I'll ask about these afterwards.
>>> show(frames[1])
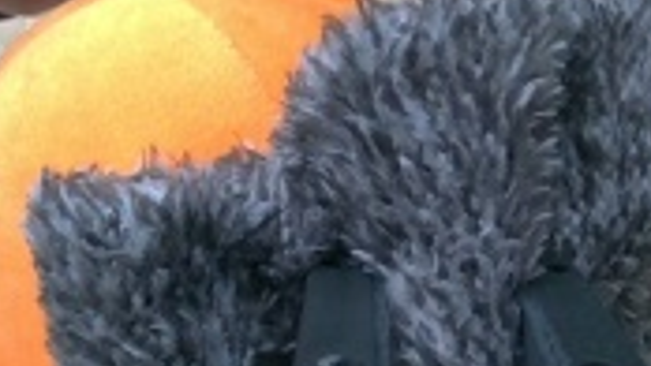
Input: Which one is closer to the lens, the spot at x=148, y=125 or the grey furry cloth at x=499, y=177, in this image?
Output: The grey furry cloth at x=499, y=177.
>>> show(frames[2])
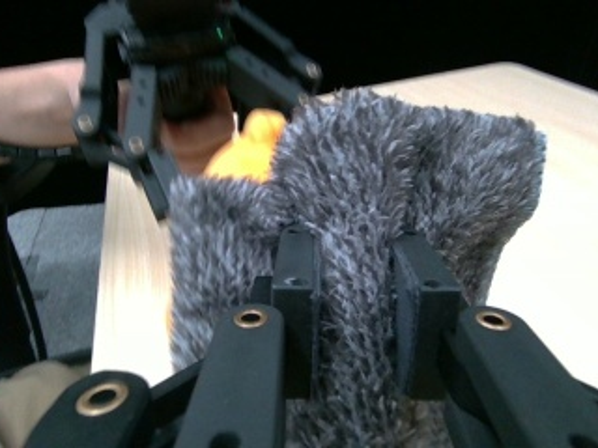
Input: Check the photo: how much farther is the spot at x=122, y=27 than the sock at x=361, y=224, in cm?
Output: ~9.9 cm.
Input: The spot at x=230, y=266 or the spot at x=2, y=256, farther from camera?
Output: The spot at x=2, y=256.
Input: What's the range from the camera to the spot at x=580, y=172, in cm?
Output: ~36.9 cm.
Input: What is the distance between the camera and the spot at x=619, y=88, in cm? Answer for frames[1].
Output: ~8.8 cm.
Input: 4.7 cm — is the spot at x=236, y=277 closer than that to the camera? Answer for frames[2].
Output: No.
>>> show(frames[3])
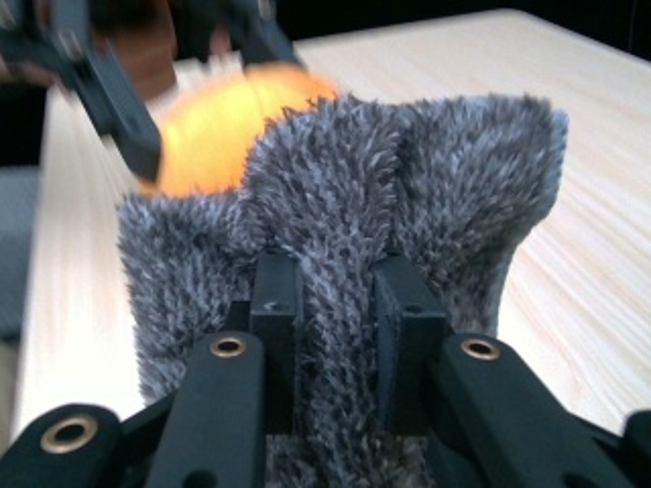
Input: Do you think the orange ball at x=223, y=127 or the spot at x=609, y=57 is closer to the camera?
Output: The orange ball at x=223, y=127.
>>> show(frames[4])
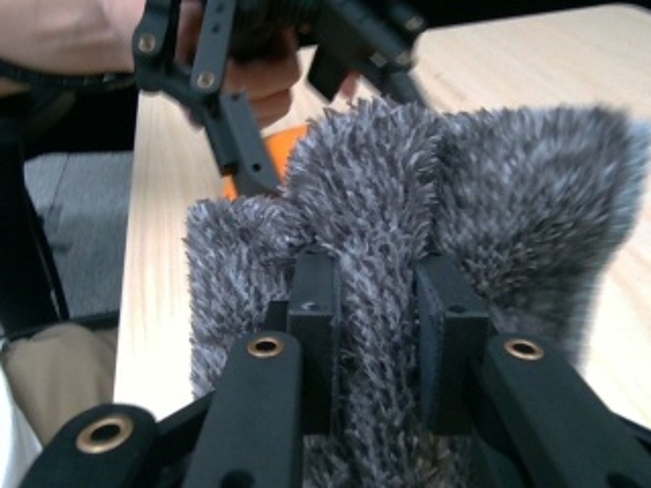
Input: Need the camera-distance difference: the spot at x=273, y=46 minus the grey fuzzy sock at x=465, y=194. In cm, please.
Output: ~11.8 cm.
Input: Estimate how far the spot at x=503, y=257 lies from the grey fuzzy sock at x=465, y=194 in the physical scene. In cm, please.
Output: ~1.6 cm.
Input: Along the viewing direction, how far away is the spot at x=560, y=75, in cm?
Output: ~42.1 cm.
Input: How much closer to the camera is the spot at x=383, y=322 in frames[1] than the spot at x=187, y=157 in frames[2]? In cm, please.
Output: 15.7 cm.
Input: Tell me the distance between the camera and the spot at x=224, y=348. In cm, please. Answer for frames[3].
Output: ~7.1 cm.
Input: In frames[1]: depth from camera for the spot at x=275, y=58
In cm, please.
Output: ~12.2 cm.
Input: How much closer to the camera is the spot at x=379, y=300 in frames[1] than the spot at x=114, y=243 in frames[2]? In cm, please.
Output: 24.7 cm.
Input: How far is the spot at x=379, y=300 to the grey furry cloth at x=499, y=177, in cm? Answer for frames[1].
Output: ~1.9 cm.
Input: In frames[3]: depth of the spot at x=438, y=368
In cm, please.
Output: ~7.5 cm.
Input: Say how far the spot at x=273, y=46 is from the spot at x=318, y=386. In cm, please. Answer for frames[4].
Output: ~18.1 cm.
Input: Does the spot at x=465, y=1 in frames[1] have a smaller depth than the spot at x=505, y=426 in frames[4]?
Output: No.
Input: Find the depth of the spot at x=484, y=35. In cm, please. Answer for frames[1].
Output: ~8.5 cm.
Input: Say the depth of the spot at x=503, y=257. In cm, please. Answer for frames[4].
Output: ~9.2 cm.
